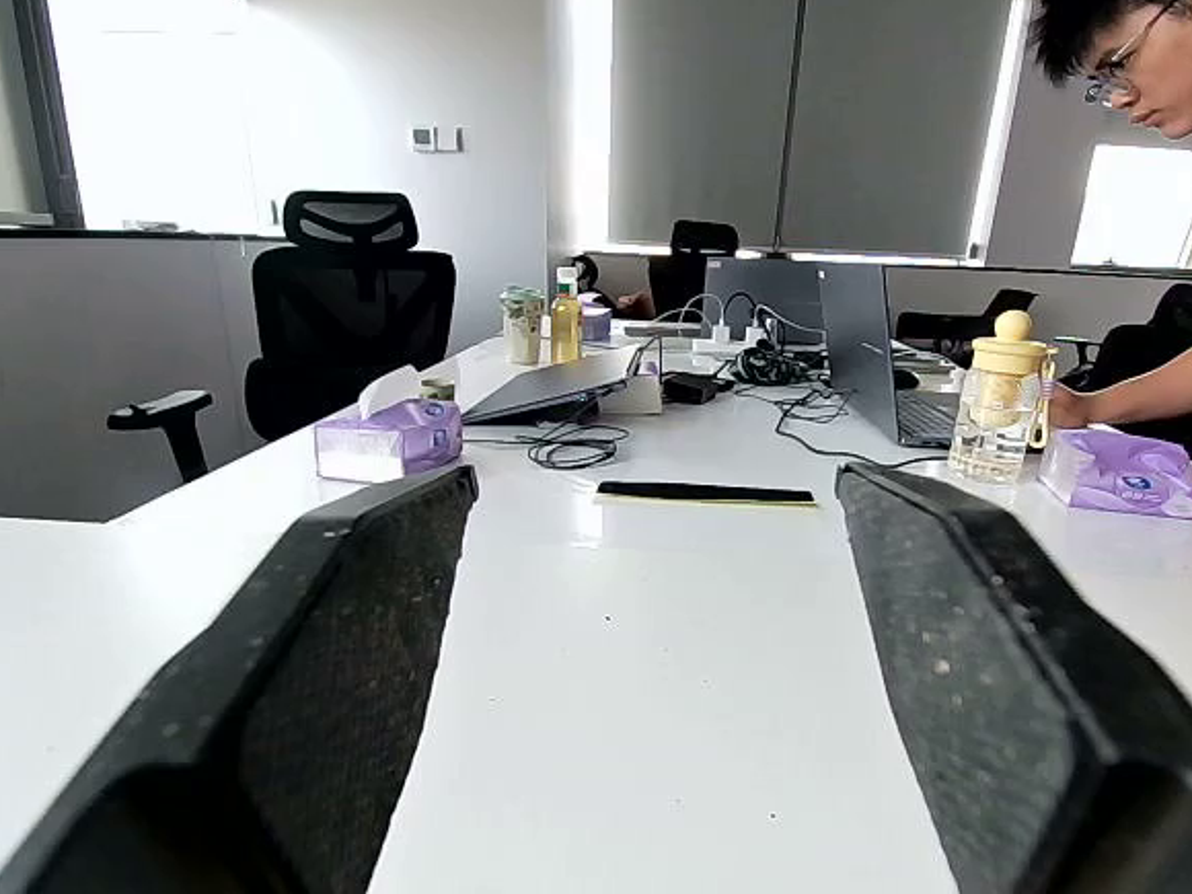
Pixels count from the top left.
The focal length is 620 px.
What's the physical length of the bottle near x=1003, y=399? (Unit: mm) 181mm
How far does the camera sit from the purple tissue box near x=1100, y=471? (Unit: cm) 61.9cm
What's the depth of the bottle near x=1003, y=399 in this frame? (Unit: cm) 66.2cm
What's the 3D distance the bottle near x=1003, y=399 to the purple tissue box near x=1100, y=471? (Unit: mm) 111mm
